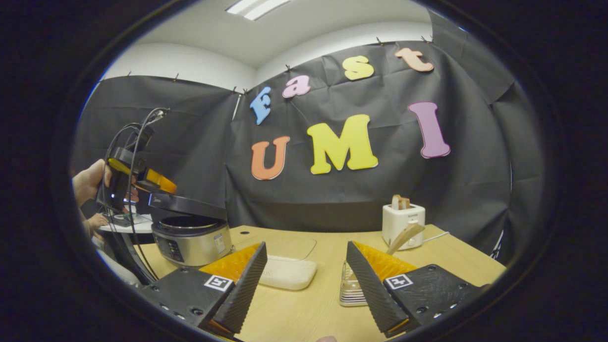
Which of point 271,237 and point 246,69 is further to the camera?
point 246,69

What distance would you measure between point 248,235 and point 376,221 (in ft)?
2.187

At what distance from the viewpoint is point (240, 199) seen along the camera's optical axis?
118.3 centimetres

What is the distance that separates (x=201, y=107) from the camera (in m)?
1.099

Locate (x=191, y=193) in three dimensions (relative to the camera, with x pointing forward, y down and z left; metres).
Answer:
(0.986, 0.163, 0.833)

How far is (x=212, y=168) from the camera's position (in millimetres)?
1175

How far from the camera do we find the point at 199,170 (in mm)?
1069

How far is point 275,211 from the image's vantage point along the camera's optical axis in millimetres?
969

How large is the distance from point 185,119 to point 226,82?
1.033 m

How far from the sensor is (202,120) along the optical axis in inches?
43.61

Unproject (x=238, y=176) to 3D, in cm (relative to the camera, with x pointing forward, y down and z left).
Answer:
(119.3, 3.7, 50.6)

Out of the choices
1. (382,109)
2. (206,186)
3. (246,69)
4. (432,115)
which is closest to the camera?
(432,115)

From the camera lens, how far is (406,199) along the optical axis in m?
0.513

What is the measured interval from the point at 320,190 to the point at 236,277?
75.9cm

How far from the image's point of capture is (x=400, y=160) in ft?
2.055

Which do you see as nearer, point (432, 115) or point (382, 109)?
point (432, 115)

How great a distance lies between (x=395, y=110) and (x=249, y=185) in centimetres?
106.0

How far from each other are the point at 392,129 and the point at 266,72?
2.094m

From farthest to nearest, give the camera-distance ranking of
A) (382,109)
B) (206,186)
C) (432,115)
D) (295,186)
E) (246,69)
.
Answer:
1. (246,69)
2. (206,186)
3. (295,186)
4. (382,109)
5. (432,115)

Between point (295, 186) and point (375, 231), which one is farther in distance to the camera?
point (295, 186)

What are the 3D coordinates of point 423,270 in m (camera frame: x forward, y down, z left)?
(0.062, 0.068, -0.077)

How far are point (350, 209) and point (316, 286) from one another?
1.593ft

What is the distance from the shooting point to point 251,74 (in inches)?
78.54
